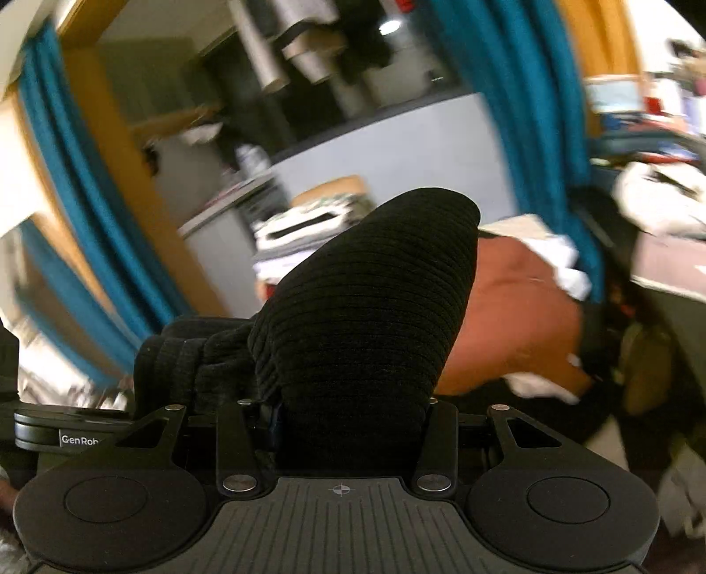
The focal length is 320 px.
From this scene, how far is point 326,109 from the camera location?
233.7 cm

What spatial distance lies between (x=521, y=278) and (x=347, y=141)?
2062mm

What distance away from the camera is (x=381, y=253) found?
0.09m

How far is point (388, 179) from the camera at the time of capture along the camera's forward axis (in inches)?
94.32

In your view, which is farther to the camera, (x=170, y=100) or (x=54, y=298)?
(x=54, y=298)

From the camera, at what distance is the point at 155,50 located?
1759 mm

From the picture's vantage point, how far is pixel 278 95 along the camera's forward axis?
7.736ft

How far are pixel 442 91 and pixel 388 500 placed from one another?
2580 millimetres

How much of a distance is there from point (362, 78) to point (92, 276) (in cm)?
228.1

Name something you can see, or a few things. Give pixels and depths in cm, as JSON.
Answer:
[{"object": "rust-brown cloth", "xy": [521, 318], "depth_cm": 60.1}]

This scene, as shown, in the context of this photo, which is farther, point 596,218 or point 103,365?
point 103,365

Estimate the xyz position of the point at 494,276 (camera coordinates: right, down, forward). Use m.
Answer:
(0.348, -0.063, 0.681)

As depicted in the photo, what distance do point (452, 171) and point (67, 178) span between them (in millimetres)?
2404

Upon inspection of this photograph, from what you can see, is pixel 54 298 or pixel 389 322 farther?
pixel 54 298

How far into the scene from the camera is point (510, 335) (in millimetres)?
586

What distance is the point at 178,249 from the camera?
163.8 cm

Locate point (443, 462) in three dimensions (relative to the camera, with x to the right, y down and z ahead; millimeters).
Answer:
(22, 33, 62)

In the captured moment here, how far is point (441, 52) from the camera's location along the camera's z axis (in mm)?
1768
